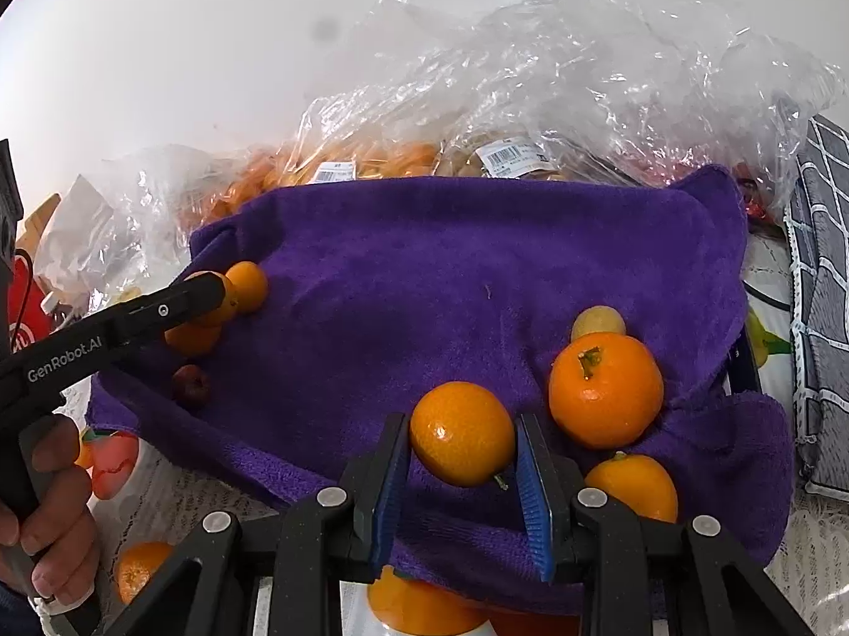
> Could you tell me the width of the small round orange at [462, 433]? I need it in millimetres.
29 millimetres wide.
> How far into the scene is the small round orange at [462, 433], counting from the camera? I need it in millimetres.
Depth: 103 millimetres.
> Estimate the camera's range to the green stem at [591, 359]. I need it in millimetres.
Maybe 122 millimetres.
